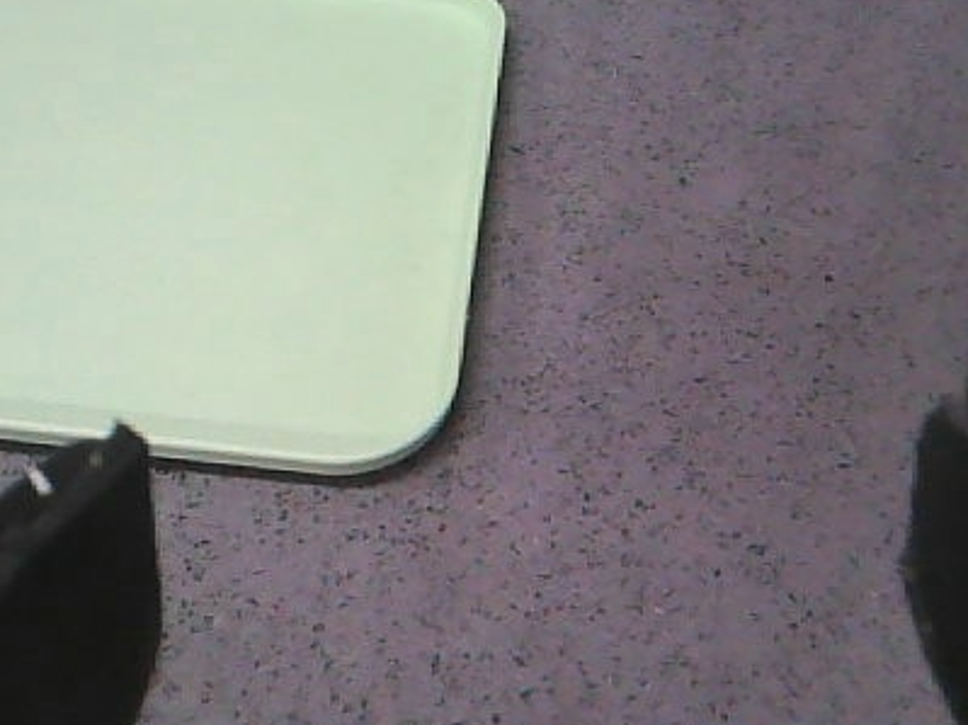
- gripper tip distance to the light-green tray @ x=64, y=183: 34.3 centimetres
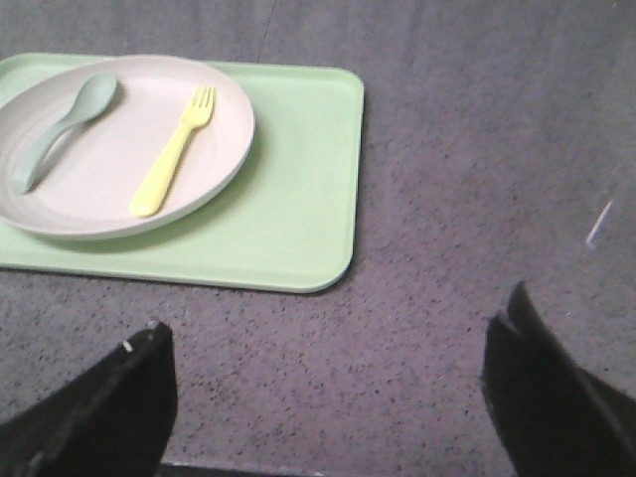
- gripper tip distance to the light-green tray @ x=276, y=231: 25.3 centimetres
